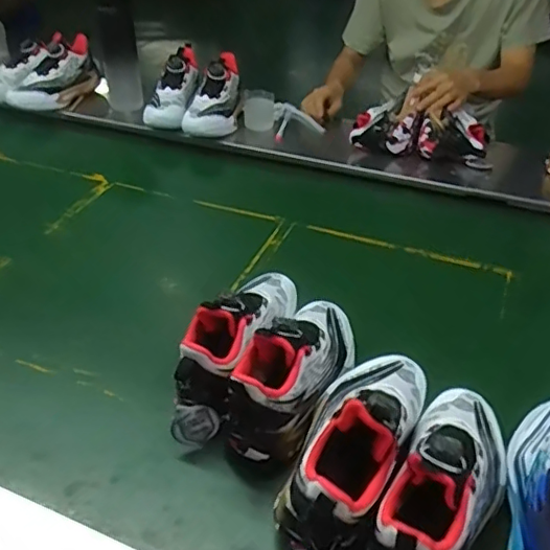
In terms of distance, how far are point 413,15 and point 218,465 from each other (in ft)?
3.91

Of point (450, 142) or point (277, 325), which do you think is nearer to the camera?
point (277, 325)

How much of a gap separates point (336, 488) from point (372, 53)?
1.29 m

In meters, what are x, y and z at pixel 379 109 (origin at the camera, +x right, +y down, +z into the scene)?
(0.209, -0.332, 1.183)

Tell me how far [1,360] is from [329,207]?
0.68 metres

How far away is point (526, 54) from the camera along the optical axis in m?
1.35

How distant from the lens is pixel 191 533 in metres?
0.57

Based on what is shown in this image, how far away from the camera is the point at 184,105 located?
1264mm

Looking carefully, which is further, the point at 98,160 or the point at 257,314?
the point at 98,160

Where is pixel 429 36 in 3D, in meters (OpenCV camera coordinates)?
(0.366, -0.566, 1.399)

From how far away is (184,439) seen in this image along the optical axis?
639 millimetres

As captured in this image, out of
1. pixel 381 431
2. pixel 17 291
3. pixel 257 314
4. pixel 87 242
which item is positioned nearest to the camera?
pixel 381 431

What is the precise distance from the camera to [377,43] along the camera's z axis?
150.9cm

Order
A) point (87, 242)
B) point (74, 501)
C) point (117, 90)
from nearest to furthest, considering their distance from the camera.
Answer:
point (74, 501), point (87, 242), point (117, 90)

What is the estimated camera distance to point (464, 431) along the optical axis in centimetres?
57.4

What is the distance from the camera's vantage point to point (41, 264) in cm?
96.0

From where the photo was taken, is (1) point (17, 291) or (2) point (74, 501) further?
(1) point (17, 291)

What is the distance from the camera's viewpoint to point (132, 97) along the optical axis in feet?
4.41

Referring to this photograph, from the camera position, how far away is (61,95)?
1.36 meters

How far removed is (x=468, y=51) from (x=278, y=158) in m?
0.57

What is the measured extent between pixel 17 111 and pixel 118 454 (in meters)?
1.01

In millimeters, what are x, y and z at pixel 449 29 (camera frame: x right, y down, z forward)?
(406, -572, 1378)

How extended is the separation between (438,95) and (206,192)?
494 millimetres
